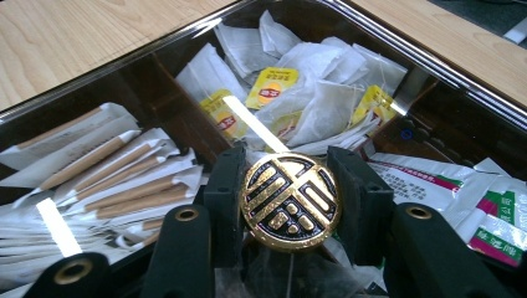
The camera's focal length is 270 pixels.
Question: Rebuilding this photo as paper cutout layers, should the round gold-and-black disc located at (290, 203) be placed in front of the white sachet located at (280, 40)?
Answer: yes

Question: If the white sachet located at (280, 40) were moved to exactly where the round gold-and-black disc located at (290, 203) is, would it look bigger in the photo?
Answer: yes

